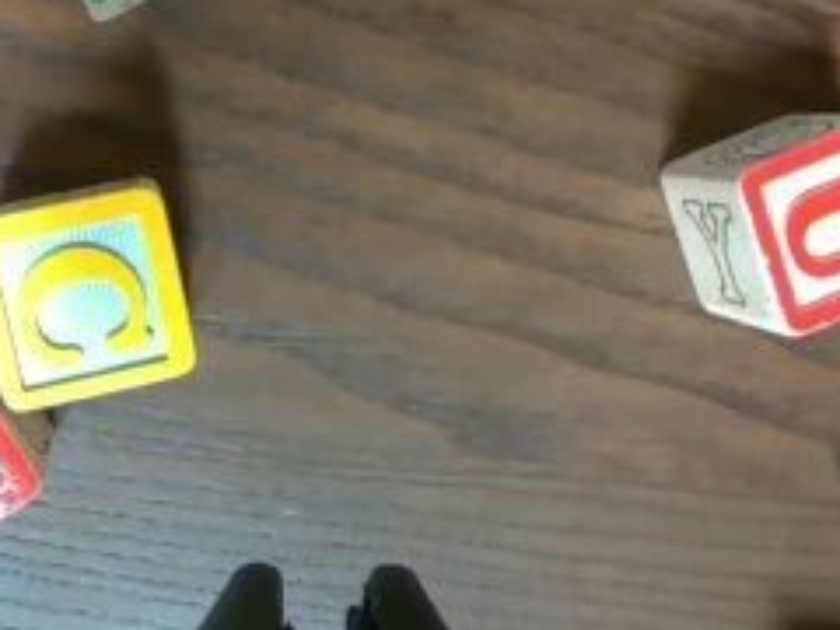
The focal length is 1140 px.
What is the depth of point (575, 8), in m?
0.21
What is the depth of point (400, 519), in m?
0.21
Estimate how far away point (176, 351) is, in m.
0.17
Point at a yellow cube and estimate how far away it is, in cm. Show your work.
Pixel: (75, 260)
Edges: (59, 198), (102, 393)
Apparent size = sqrt((102 - 59)**2 + (393 - 198)**2) = 200 px
Real size ~ 3.0 cm
Distance = focal length * real size / apparent size = 1140 * 3.0 / 200 = 17.1 cm
